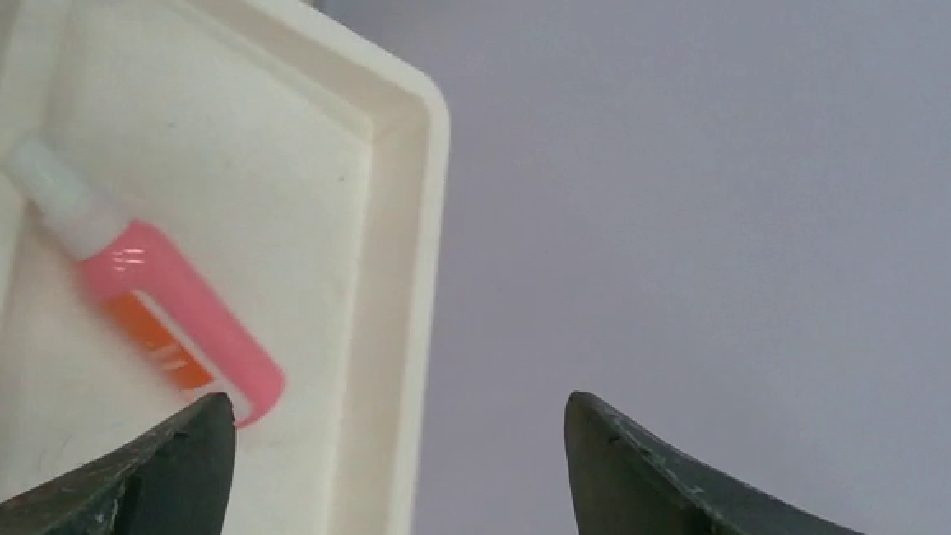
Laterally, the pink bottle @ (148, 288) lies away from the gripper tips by 8.6 cm left.
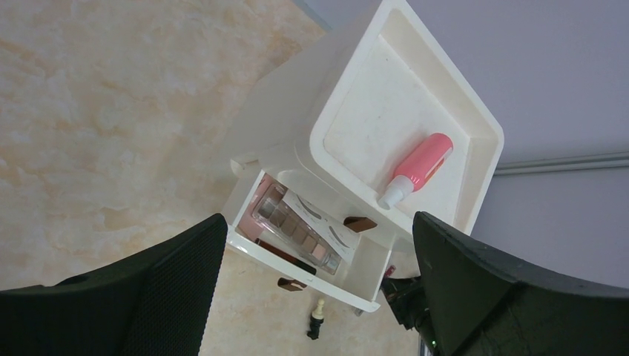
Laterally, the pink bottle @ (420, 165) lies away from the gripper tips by 10.6 cm right.
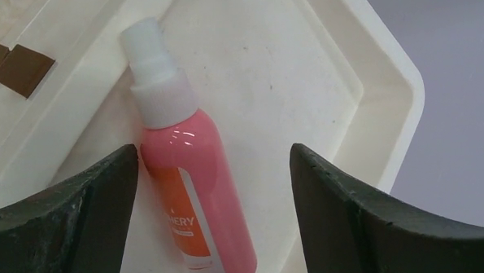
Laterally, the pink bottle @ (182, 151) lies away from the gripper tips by 1.1 cm left.
